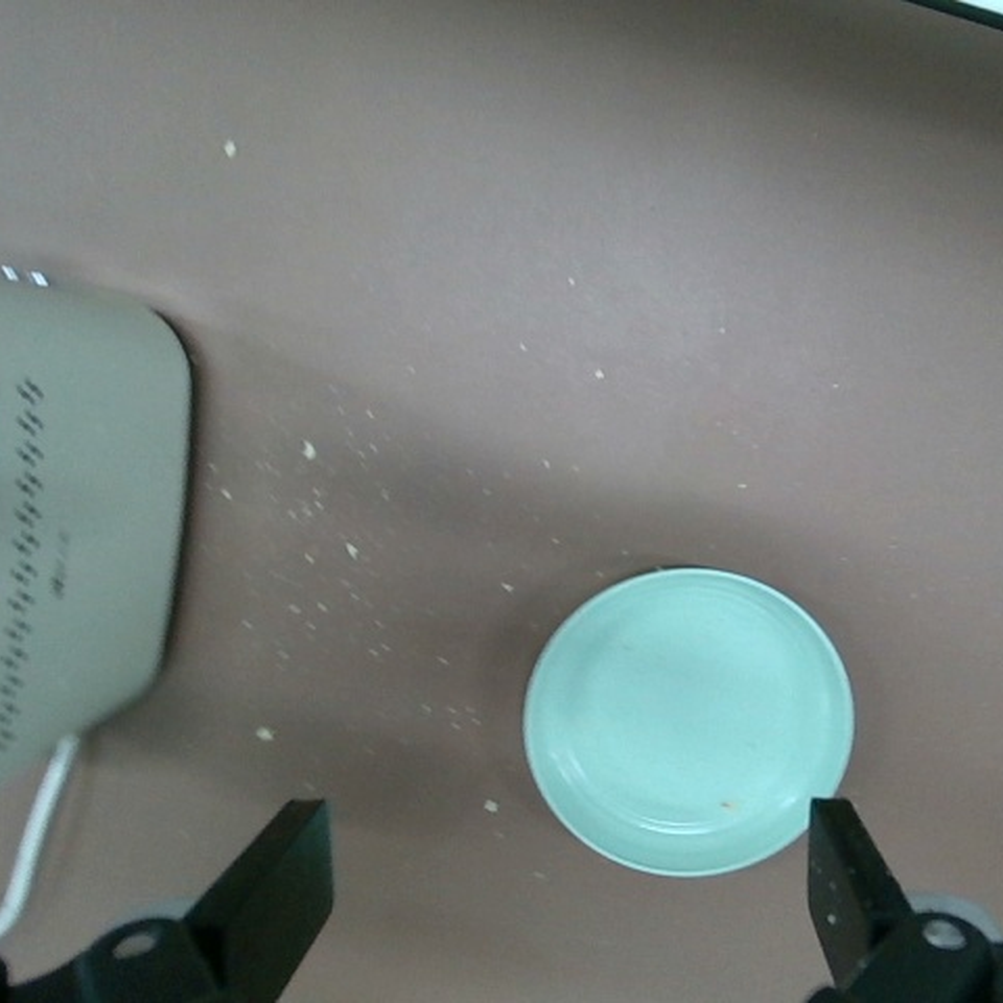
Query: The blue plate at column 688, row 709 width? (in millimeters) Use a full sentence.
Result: The true width of the blue plate at column 688, row 709 is 202 mm.
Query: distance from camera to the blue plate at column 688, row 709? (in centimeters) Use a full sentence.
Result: The estimated depth of the blue plate at column 688, row 709 from the camera is 51.3 cm.
